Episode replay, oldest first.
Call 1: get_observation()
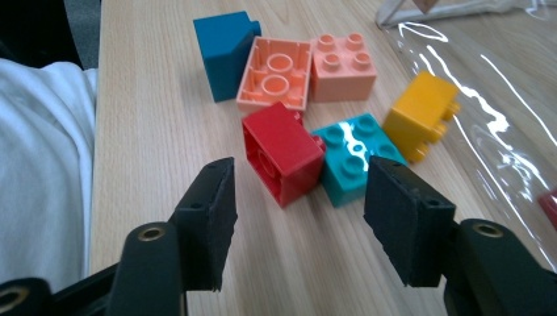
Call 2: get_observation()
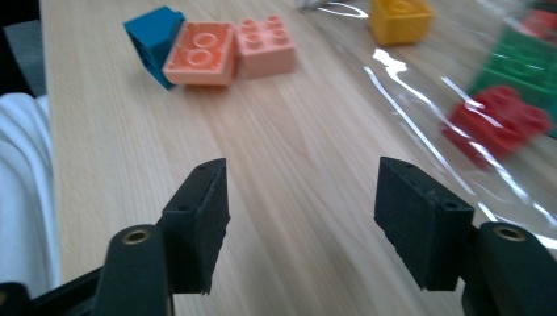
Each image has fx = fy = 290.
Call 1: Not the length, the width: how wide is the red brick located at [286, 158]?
The breadth of the red brick located at [286, 158] is about 1.7 inches.
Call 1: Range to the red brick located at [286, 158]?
The red brick located at [286, 158] lies at roughly 4.3 inches from the camera.
